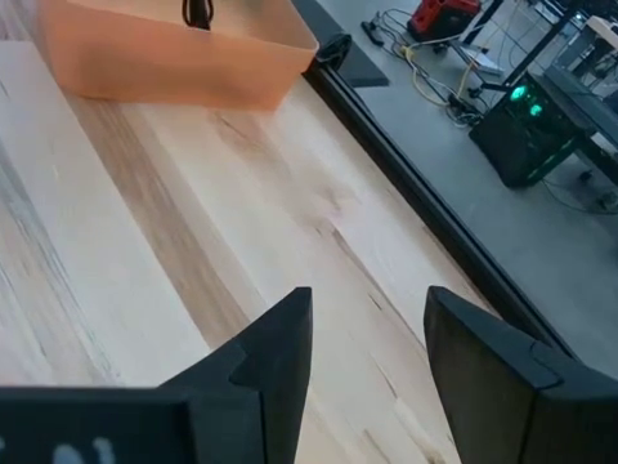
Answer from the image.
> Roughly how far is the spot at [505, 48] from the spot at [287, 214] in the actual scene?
About 3734 millimetres
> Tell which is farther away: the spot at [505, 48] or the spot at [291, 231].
The spot at [505, 48]
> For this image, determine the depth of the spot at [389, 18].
About 3203 millimetres
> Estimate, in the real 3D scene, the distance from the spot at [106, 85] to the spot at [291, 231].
About 163 millimetres
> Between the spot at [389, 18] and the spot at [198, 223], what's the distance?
About 3434 millimetres
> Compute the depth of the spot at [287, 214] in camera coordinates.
About 309 millimetres
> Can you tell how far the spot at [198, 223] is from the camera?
About 270 millimetres
